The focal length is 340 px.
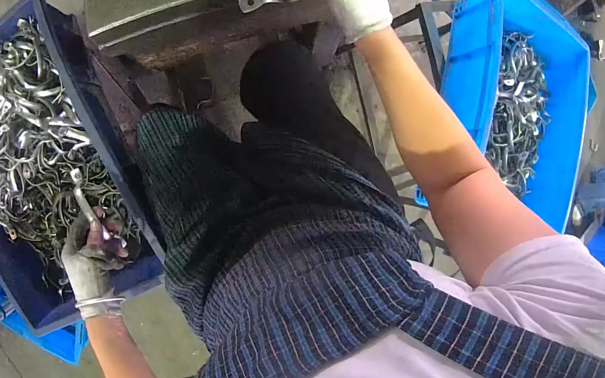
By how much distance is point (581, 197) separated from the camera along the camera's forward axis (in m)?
1.424

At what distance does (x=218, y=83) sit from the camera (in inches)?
40.31

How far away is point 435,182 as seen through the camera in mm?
328

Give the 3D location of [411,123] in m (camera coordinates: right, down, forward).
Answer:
(0.107, -0.063, 0.312)

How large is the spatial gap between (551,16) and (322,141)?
0.558 meters

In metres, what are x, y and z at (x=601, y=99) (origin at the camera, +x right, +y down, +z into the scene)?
(1.818, -0.452, 1.364)

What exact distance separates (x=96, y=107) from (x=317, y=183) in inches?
16.28

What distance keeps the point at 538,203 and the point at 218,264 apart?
2.229ft

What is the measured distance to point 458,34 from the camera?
0.583m

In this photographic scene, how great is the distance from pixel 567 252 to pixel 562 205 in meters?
0.553

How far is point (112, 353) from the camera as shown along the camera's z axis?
0.300 metres

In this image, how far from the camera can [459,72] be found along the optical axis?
56.7 centimetres

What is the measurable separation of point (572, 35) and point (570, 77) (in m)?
0.113

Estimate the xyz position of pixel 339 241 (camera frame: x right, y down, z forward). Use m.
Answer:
(0.043, 0.062, 0.387)

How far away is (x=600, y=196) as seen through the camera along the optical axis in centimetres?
134.7

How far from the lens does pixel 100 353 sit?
29.5cm

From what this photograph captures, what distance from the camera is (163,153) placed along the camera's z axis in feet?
1.552
